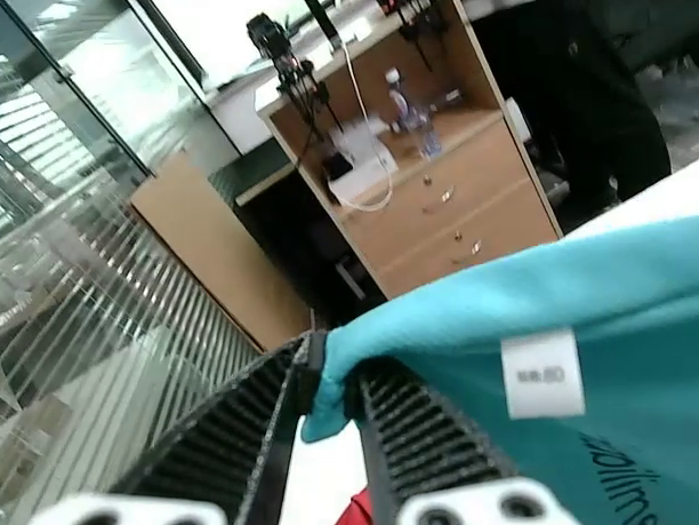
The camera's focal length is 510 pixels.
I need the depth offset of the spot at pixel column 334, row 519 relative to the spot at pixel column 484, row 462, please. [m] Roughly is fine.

0.4 m

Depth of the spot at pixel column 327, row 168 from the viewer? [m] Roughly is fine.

1.6 m

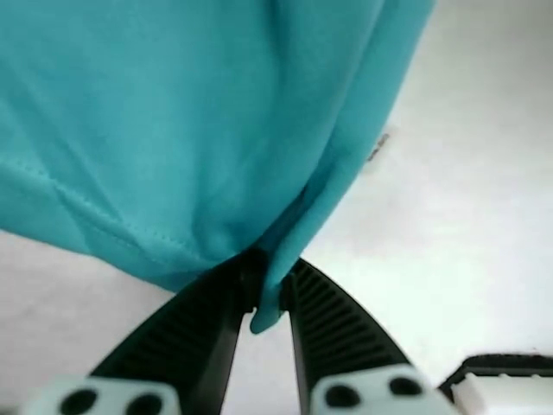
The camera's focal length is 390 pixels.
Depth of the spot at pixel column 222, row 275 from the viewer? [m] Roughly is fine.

0.1 m

